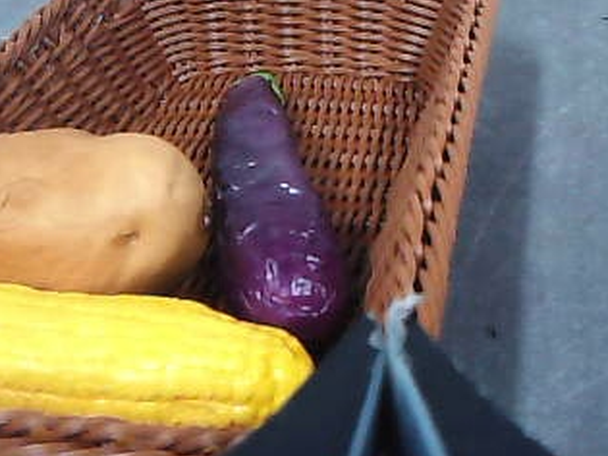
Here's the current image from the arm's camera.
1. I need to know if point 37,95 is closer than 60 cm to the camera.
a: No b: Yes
b
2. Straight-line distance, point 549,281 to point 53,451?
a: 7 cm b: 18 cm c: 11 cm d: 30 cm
b
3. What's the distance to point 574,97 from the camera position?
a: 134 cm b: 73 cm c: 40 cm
c
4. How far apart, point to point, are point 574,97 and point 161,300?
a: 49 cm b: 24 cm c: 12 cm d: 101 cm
b
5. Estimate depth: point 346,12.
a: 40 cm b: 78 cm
a
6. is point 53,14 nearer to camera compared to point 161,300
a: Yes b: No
b
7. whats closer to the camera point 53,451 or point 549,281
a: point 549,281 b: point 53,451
b
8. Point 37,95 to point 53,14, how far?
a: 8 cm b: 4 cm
b
